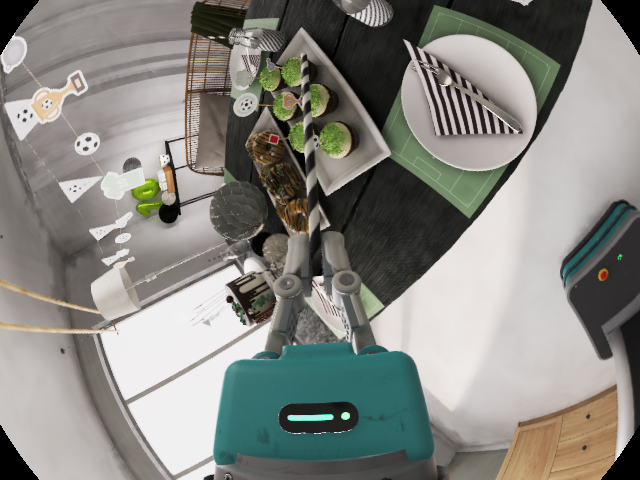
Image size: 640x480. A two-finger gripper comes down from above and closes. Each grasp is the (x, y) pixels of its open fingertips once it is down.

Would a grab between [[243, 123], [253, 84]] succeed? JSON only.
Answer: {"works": true}

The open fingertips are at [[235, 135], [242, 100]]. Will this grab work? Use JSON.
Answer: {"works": false, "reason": "misses"}

